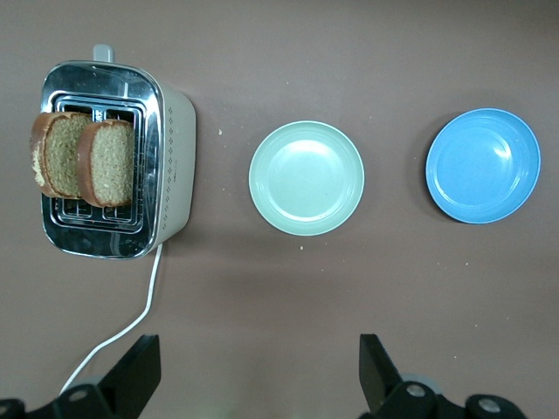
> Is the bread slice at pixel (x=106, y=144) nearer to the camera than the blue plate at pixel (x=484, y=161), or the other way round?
bread slice
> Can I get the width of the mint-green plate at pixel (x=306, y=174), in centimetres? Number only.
19.9
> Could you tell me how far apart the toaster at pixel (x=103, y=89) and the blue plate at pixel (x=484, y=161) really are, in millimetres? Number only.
607
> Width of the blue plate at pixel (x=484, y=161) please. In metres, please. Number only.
0.192
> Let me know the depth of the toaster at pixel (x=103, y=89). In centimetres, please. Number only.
41.1
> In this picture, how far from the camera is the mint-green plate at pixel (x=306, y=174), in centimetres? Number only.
60.3
